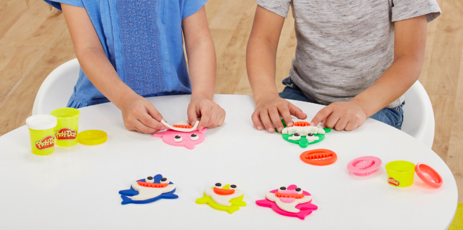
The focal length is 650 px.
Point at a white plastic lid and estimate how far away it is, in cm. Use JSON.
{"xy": [41, 122], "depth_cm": 133.0}
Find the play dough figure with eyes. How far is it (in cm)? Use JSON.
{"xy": [289, 202], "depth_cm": 117.0}
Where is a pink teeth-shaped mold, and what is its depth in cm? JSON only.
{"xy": [364, 165], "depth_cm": 128.2}
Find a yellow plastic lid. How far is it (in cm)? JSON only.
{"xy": [92, 137], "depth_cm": 139.2}
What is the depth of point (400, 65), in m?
1.595
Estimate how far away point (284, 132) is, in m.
1.421
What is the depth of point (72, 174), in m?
1.267
